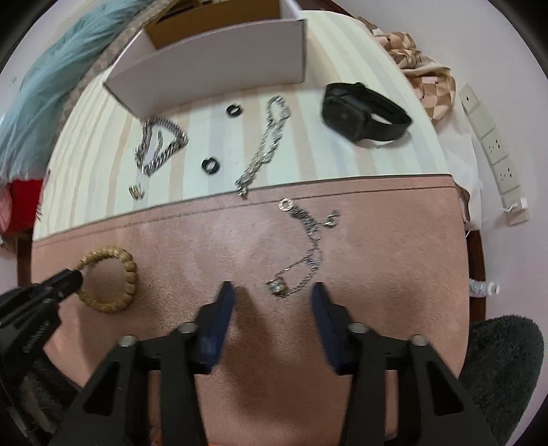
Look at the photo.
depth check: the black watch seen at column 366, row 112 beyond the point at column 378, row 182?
no
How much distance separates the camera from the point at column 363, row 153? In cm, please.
14.9 centimetres
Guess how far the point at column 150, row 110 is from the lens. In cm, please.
16.9 centimetres
